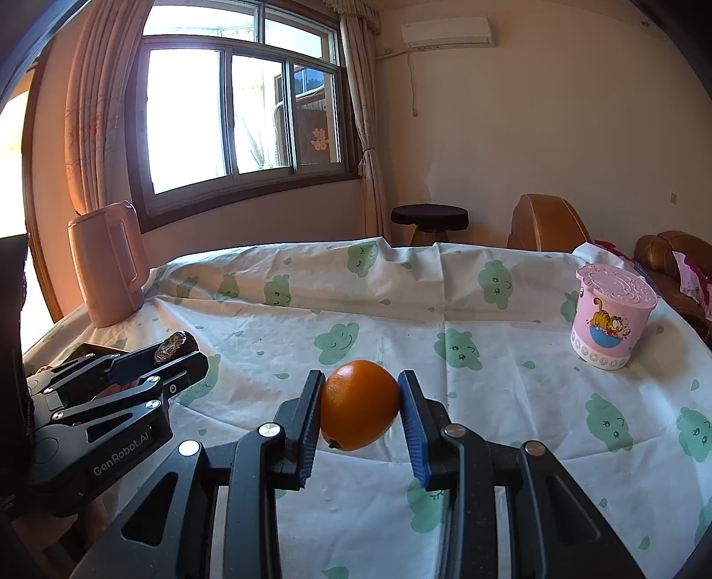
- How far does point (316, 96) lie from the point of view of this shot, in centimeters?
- approx. 171.0 cm
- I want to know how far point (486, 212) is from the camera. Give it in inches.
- approx. 81.9 in
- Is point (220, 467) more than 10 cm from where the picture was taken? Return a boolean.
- false
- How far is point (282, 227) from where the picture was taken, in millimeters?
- approx. 1627 mm
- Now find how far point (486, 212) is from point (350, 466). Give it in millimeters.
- approx. 2398 mm
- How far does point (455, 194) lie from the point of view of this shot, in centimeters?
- approx. 215.3 cm
